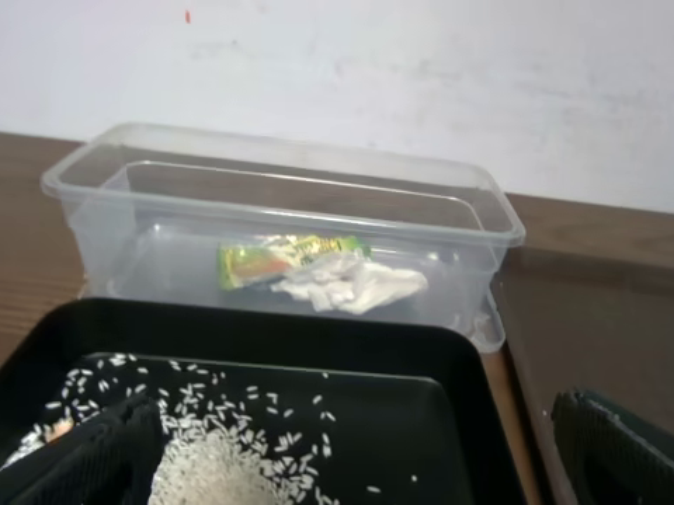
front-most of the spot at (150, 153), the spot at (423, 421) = spot at (423, 421)
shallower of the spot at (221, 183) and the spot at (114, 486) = spot at (114, 486)
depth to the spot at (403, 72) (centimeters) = 54.1
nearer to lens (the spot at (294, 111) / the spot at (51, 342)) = spot at (51, 342)
